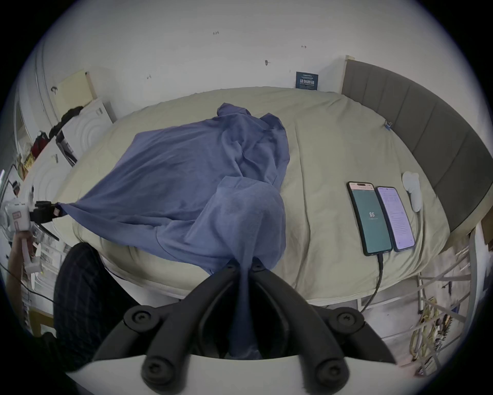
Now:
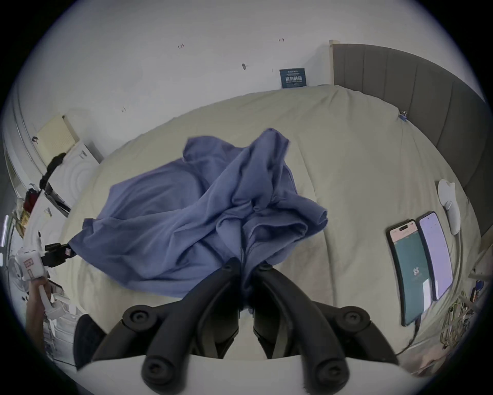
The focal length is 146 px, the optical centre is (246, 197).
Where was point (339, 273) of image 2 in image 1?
[309, 192]
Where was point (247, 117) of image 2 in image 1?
[262, 103]
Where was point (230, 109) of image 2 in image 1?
[249, 96]
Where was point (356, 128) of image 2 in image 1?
[341, 126]
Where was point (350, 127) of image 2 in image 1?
[337, 124]
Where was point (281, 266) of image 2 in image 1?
[274, 181]
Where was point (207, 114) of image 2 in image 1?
[229, 95]
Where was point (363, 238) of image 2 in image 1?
[327, 180]
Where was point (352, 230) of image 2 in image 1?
[320, 174]
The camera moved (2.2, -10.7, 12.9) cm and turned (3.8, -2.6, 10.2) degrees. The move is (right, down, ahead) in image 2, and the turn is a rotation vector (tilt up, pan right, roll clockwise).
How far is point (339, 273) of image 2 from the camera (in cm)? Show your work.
Same point in image 1: (309, 192)
Lens distortion: too large to triangulate
Depth by eye ~ 13.8 cm
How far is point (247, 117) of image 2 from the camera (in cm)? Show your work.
Same point in image 1: (262, 103)
Lens distortion: too large to triangulate
Depth by eye ~ 43.8 cm
